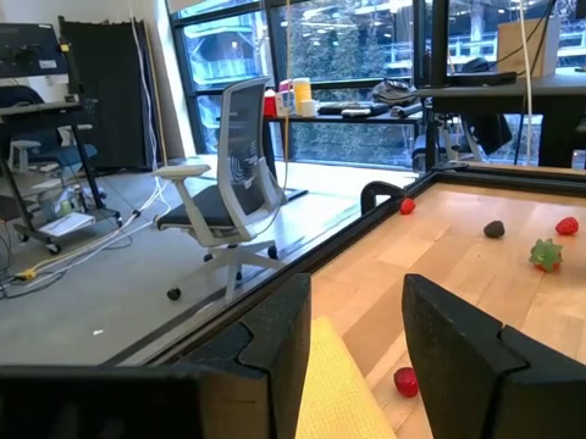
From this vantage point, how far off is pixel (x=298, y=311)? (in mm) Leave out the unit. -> 81
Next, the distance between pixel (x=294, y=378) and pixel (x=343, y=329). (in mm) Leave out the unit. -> 331
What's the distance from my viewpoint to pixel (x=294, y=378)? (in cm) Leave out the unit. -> 7.9
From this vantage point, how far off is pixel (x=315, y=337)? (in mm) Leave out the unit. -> 362
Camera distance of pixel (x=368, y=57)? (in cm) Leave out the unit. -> 363.5
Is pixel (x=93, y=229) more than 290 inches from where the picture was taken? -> No.
